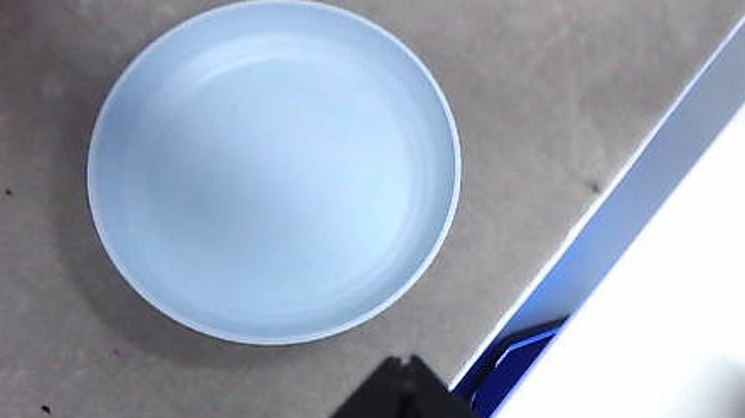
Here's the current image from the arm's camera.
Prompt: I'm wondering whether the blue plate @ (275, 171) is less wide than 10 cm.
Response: No.

